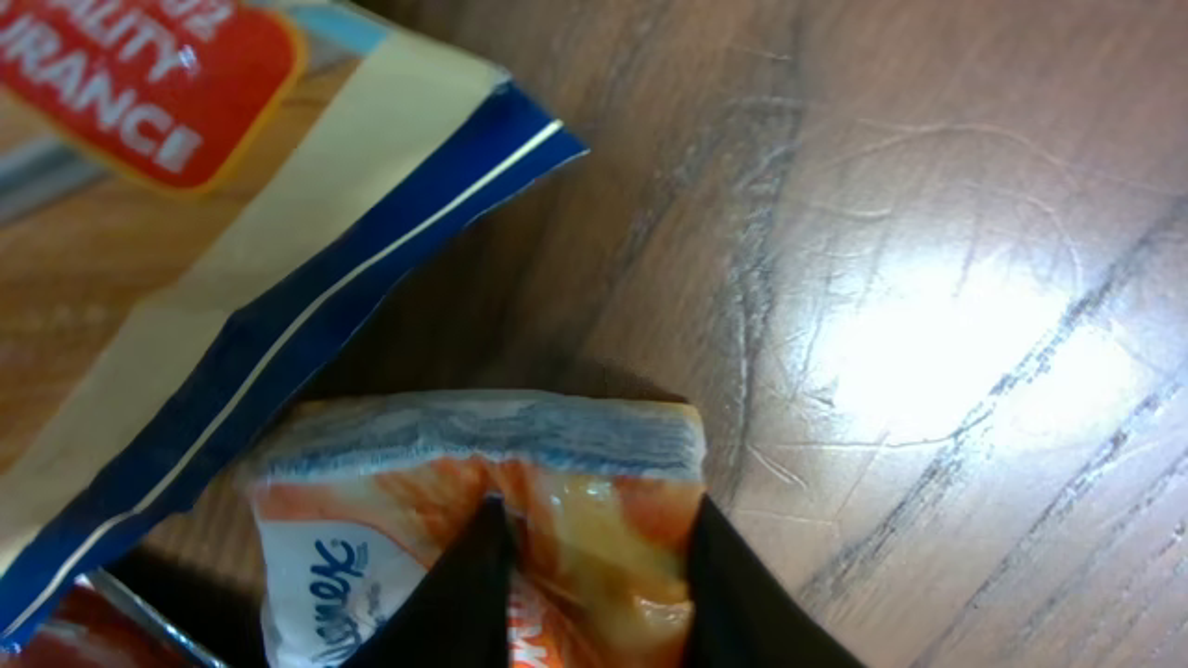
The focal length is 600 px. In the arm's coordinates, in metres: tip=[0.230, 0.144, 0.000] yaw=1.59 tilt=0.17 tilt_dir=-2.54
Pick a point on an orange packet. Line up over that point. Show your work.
Orange packet: pixel (594, 462)
Spot straight below the gripper: (587, 552)
Offset right in the picture ≈ 0.001 m
Offset up in the picture ≈ 0.021 m
Picture right, in the arm's axes = (cos(yaw), sin(yaw)) = (cos(1.59), sin(1.59)) = (-0.019, 1.000)
Picture up, in the arm's axes = (-sin(yaw), cos(yaw)) = (-1.000, -0.019)
Move = offset right · picture right + offset up · picture up = 0.001 · (-0.019, 1.000) + 0.021 · (-1.000, -0.019) = (-0.021, 0.001) m
Target = tip + move = (0.230, 0.144) + (-0.021, 0.001) = (0.209, 0.145) m
Length of the move = √((-0.021)² + 0.001²) = 0.021 m
Lined up before the move (within 0.02 m)? 0.021 ≥ 0.02, so no
